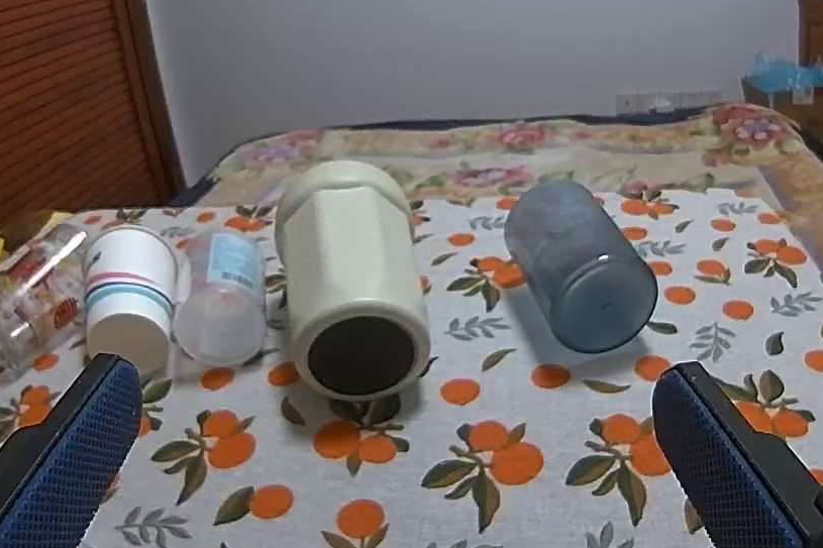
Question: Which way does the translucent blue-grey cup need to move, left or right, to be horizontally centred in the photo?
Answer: Left

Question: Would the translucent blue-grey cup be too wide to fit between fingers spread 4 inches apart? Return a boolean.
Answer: False

